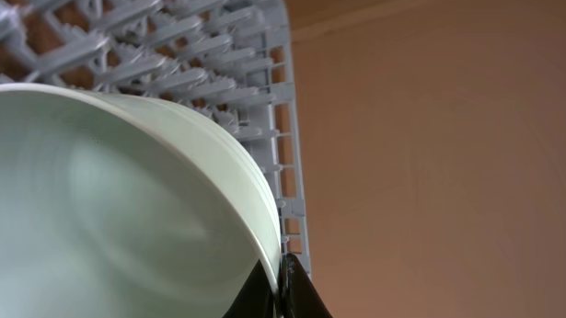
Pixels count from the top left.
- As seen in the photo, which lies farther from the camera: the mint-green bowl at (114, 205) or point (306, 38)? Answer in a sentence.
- Measured from the camera, the farther of the mint-green bowl at (114, 205) and point (306, 38) is point (306, 38).
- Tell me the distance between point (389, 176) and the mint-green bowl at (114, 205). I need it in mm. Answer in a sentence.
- Between point (389, 176) and the mint-green bowl at (114, 205), the distance is 522 mm.
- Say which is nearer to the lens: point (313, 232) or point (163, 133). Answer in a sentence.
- In the comparison between point (313, 232) and point (163, 133), the closer to the camera is point (163, 133).
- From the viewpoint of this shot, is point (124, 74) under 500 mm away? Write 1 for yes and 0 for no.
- 1
